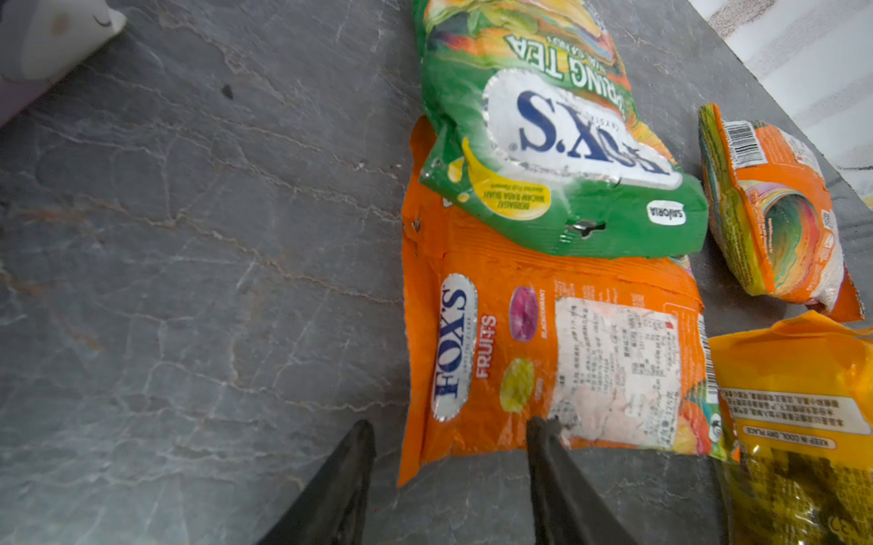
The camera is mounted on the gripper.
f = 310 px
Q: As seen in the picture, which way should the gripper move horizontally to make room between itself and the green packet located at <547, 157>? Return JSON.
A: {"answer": "left"}
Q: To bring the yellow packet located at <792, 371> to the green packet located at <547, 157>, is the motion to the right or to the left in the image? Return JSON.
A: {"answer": "left"}
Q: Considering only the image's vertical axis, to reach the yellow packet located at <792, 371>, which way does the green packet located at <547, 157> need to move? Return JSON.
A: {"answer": "down"}
